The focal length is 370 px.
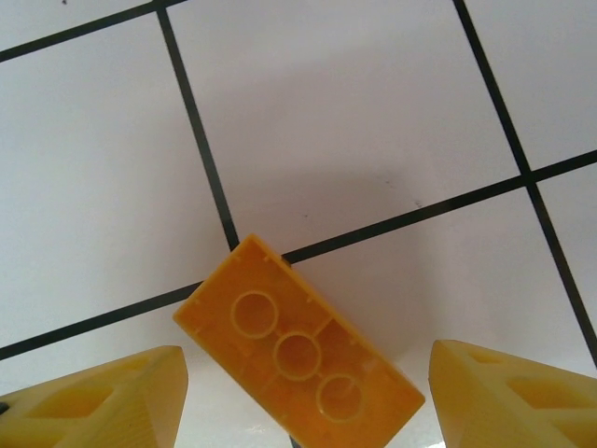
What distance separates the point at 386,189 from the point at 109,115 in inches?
3.89

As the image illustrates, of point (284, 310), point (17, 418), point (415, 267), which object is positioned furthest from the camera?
point (415, 267)

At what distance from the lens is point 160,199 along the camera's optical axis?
12.5 cm

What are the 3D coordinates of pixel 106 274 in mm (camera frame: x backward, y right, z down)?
(-123, -64, 16)

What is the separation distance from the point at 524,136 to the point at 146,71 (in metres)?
0.132

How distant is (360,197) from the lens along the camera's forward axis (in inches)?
4.84

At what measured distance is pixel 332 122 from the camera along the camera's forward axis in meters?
0.125

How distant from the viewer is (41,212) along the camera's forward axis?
12.6 centimetres

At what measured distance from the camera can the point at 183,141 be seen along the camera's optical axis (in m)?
0.126

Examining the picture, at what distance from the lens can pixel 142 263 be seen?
0.123 metres

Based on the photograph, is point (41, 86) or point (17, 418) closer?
point (17, 418)

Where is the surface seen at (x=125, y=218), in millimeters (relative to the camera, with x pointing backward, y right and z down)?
(-125, -59, -3)

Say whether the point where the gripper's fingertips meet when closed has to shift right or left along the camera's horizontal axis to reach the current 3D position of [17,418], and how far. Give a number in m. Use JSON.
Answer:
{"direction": "left", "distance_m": 0.048}

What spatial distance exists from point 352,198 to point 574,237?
0.074 metres

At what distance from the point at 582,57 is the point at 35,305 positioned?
204 mm

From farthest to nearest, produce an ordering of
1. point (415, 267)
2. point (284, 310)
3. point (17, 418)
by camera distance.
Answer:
point (415, 267)
point (284, 310)
point (17, 418)

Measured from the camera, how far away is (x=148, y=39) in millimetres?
129

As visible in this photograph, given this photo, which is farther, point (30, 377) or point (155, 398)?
point (30, 377)

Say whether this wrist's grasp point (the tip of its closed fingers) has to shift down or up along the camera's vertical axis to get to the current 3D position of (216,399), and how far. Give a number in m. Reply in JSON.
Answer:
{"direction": "down", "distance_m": 0.021}

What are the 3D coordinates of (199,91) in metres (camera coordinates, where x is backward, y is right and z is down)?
(-0.127, -0.034, -0.047)

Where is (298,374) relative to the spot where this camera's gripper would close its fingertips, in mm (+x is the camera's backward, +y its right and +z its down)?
(1, -2, 2)

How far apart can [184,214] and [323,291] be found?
0.175ft

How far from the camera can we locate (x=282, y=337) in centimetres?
9.3

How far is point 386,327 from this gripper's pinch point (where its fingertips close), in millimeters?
38

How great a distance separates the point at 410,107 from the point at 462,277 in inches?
2.33

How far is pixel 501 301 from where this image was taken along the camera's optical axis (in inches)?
4.68

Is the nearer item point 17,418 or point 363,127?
point 17,418
